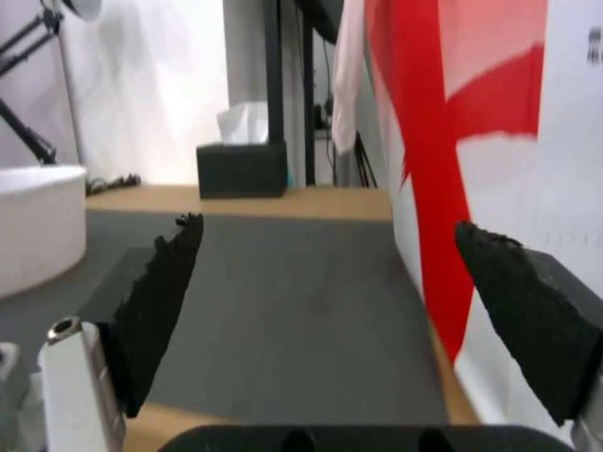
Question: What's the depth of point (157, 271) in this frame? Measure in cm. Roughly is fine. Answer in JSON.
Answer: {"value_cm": 10}

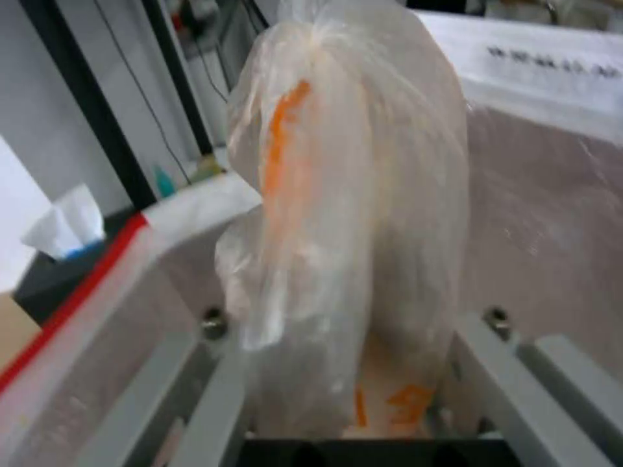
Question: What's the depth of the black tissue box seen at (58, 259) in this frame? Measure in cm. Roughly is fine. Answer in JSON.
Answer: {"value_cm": 60}

